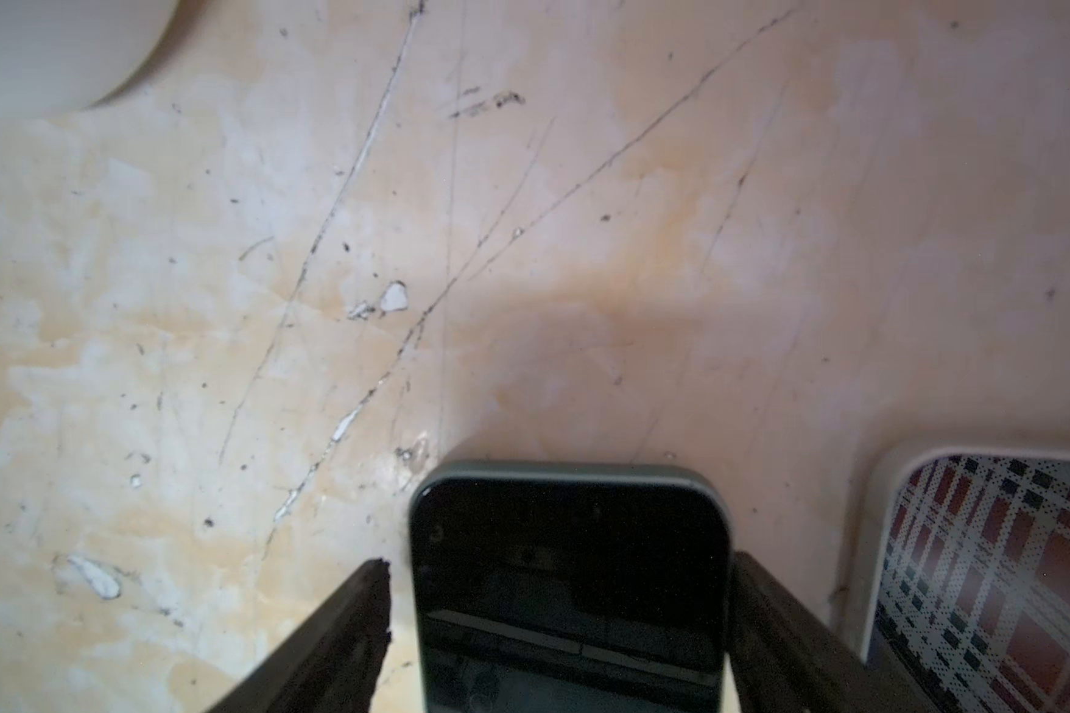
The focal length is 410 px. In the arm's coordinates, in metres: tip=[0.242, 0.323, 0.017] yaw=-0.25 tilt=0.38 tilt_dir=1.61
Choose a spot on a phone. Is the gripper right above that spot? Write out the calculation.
Phone: at (571, 633)
Going straight down, the gripper lands at: (554, 592)
Error right in the picture ≈ 0.004 m
Error up in the picture ≈ -0.008 m
Picture right, in the arm's axes = (cos(yaw), sin(yaw)) = (cos(-0.25), sin(-0.25)) = (0.969, -0.247)
Picture up, in the arm's axes = (-sin(yaw), cos(yaw)) = (0.247, 0.969)
Move = error right · picture right + error up · picture up = 0.004 · (0.969, -0.247) + (-0.008) · (0.247, 0.969) = (0.002, -0.009) m
New position = tip + move = (0.242, 0.323) + (0.002, -0.009) = (0.244, 0.314) m
Length of the move = √(0.002² + (-0.009)²) = 0.009 m
Lined up (within 0.02 m)? 0.009 < 0.02, so yes
